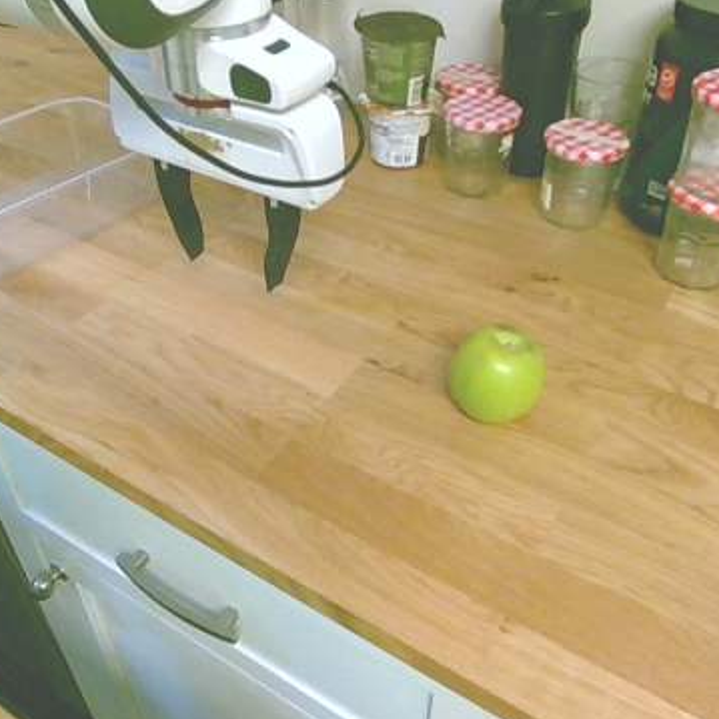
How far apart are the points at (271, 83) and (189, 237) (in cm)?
20.2
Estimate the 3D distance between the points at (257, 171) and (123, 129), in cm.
13.2
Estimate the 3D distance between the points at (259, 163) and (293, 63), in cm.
7.8
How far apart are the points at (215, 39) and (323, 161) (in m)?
0.106
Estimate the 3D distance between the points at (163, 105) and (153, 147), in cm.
4.0
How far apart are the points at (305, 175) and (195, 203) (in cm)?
15.3
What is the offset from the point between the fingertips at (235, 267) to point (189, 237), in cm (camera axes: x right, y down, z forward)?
-3.9, -2.5, -0.4
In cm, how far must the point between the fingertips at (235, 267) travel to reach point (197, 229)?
4.7
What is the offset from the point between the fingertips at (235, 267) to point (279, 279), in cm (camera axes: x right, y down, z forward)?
4.0, 1.1, -2.7
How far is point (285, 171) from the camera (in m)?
0.558
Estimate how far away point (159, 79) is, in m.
0.543
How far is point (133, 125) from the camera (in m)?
0.617
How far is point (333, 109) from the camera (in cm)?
54.9
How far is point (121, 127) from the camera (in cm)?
62.5
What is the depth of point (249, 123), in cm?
55.1
